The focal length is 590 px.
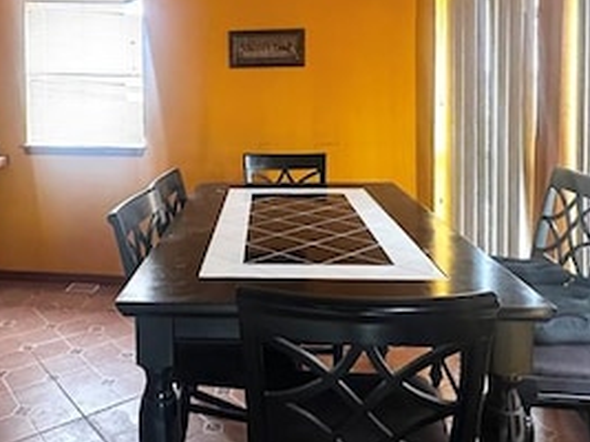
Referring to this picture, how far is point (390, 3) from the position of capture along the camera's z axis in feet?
12.3

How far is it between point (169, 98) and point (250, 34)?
2.33ft

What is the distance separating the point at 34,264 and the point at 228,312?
3.19 meters

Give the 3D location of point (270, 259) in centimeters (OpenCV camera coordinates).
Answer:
(-8, 10, 182)

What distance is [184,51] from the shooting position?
3804mm

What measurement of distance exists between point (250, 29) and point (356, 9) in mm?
711

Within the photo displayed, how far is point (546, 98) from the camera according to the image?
10.8 ft

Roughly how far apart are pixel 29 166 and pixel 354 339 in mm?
3514

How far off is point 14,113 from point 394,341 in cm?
364

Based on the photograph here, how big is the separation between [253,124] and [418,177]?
1.16m

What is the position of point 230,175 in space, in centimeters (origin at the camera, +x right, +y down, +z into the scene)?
(-46, -34, 403)

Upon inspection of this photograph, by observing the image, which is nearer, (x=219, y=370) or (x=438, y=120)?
(x=219, y=370)

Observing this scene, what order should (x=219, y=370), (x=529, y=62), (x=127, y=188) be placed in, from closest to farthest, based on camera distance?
(x=219, y=370), (x=529, y=62), (x=127, y=188)

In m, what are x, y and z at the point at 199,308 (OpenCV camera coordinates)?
(-0.23, 0.19, 1.44)

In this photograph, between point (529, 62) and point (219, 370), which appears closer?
point (219, 370)

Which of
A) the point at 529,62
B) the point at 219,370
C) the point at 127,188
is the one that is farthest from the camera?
the point at 127,188

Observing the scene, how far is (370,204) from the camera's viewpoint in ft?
8.47

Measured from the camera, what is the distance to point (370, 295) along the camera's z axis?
1.55m

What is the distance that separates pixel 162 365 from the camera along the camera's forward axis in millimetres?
1509

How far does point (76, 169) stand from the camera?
3.99 m

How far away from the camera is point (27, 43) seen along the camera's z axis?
3840 mm

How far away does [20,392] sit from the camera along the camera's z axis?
273 cm
